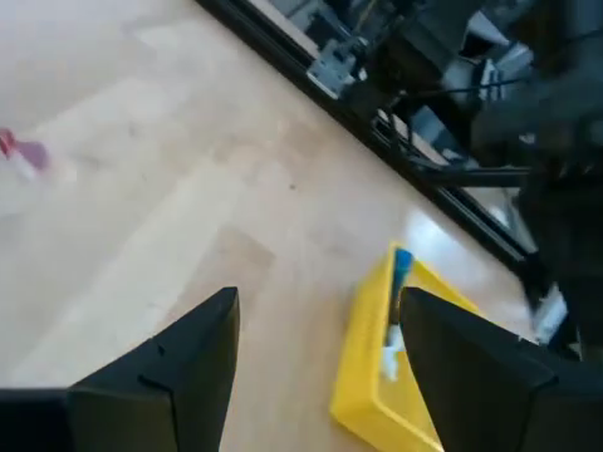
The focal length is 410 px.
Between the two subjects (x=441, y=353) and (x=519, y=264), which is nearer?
(x=441, y=353)

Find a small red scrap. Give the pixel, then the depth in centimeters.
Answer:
[20, 148], 24.3 centimeters

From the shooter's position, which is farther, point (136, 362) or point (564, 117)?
point (564, 117)

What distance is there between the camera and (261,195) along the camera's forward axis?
362 millimetres

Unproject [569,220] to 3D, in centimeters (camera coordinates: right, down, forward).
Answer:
(12.9, -0.3, 20.1)

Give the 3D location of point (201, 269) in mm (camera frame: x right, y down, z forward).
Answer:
(-69, 30, 278)

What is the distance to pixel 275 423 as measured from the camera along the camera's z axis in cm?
24.7

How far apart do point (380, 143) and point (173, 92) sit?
0.952 feet

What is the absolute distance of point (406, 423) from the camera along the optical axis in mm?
239

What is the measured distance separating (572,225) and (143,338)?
230 mm

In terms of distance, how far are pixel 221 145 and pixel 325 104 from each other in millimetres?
217

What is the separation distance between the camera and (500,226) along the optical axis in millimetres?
647

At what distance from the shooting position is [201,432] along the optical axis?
0.239 ft

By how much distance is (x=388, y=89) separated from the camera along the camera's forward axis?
21.02 inches

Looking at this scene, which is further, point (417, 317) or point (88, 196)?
point (88, 196)

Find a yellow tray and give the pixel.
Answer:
[380,377]

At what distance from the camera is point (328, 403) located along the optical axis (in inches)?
11.02

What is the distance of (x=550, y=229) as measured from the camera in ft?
0.675

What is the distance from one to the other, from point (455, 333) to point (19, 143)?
0.273 meters
